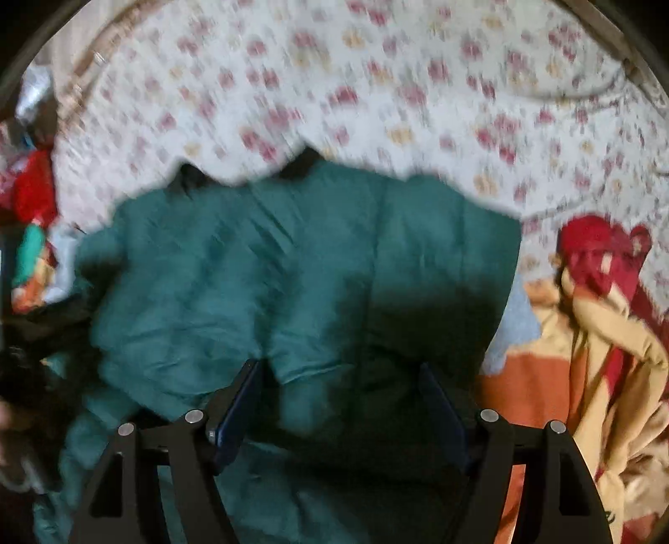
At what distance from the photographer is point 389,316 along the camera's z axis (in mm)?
122

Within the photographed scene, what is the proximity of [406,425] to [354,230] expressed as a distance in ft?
0.347

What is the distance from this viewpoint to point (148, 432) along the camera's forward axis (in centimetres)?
6.0

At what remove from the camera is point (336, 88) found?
215 mm

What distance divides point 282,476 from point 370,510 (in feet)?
0.162

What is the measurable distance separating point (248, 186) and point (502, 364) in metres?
0.250

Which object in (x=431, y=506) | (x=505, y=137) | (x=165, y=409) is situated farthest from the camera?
(x=505, y=137)

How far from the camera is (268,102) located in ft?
0.736

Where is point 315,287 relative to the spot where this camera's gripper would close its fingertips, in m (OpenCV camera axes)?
(-0.012, -0.041, 0.001)

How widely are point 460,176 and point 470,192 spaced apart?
0.72 inches

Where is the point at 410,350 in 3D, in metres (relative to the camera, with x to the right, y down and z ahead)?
(0.034, 0.025, 0.116)

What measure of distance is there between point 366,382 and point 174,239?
0.156 meters

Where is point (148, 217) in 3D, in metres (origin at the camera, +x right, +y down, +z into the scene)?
(-0.173, -0.072, 0.182)

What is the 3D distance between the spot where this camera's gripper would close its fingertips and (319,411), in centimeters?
2.9

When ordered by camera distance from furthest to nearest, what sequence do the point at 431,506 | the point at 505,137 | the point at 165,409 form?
the point at 505,137 → the point at 165,409 → the point at 431,506

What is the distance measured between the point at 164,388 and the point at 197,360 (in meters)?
0.026

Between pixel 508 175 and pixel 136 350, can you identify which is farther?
pixel 508 175

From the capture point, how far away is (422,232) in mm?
137

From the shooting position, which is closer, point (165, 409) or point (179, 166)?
point (165, 409)

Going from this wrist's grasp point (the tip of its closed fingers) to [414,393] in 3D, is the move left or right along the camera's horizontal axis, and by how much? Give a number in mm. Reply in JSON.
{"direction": "right", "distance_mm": 35}

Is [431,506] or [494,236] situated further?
[494,236]

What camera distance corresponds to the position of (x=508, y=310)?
0.171 m

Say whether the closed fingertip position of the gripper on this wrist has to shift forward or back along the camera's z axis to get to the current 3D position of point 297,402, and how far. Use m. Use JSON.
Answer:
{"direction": "back", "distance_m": 0.022}

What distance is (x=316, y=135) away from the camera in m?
0.233

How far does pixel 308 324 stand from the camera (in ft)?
0.401

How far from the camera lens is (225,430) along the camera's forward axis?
6.7cm

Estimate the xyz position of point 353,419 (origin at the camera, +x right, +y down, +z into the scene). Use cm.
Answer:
(0.7, 5.4, 10.5)
